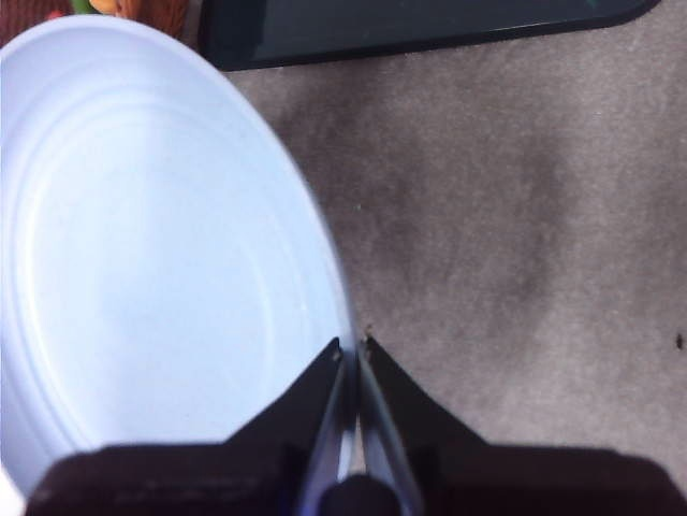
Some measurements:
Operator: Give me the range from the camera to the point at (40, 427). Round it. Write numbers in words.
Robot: Twenty centimetres.
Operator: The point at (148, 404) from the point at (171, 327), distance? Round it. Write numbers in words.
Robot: Three centimetres.
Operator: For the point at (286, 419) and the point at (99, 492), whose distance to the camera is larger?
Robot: The point at (286, 419).
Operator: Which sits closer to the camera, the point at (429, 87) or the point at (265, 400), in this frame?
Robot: The point at (265, 400).
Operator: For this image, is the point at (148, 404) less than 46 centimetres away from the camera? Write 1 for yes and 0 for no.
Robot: 1
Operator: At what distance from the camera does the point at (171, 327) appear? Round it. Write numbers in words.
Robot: Eighteen centimetres.
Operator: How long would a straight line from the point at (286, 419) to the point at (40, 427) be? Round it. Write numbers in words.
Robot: Seventeen centimetres.
